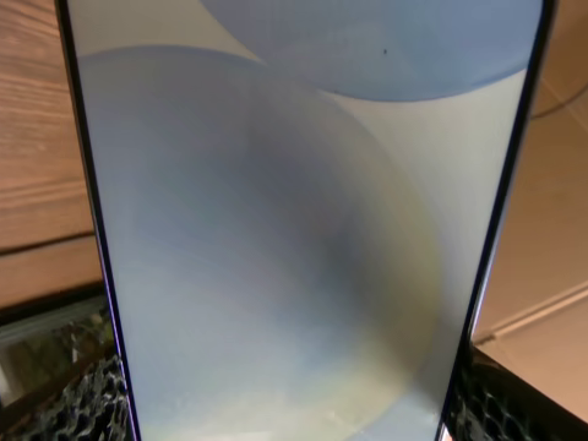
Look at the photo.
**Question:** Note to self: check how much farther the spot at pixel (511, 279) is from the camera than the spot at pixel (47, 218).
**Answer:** 22.1 inches

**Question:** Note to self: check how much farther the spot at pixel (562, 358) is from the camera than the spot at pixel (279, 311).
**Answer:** 29.6 inches

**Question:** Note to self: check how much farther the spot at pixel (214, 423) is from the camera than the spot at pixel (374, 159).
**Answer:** 0.9 inches

